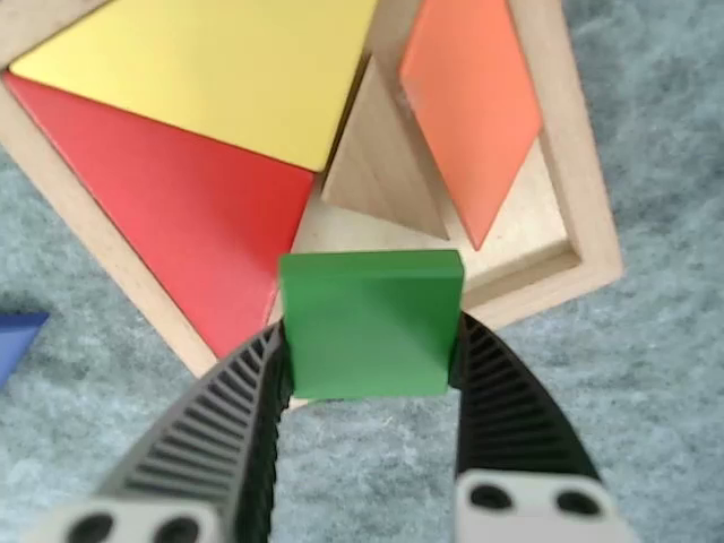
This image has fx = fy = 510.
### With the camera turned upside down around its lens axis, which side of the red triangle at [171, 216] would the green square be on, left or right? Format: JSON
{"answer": "left"}

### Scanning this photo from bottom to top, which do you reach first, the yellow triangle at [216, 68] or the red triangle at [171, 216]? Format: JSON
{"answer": "the red triangle"}

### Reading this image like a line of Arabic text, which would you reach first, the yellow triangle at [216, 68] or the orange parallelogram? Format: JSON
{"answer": "the orange parallelogram"}

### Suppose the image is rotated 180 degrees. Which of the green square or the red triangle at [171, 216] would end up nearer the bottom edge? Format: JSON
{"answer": "the red triangle"}

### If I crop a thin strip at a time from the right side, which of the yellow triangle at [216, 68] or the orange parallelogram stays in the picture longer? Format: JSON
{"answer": "the yellow triangle"}

